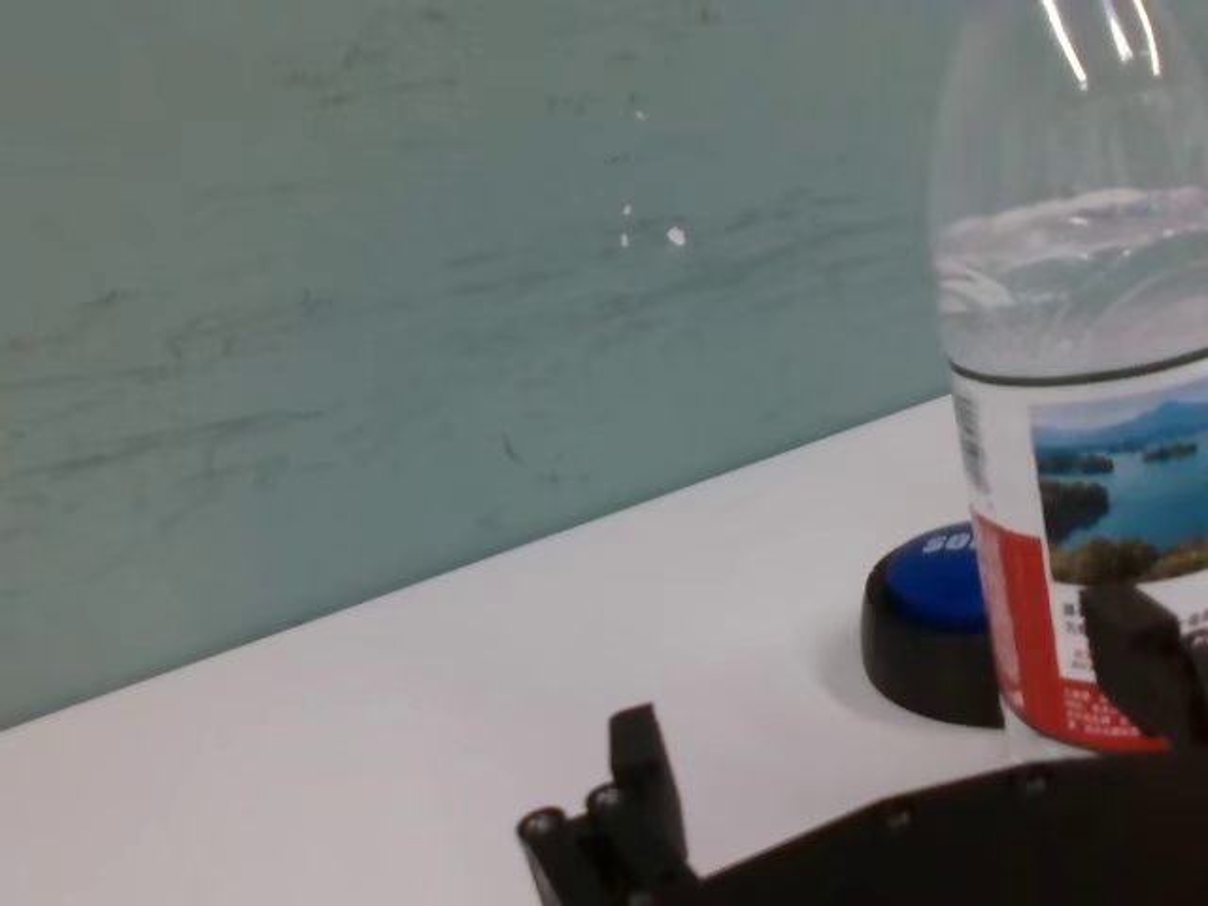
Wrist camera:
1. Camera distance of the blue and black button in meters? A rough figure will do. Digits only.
0.34
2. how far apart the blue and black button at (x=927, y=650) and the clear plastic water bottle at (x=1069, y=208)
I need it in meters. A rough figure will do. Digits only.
0.15
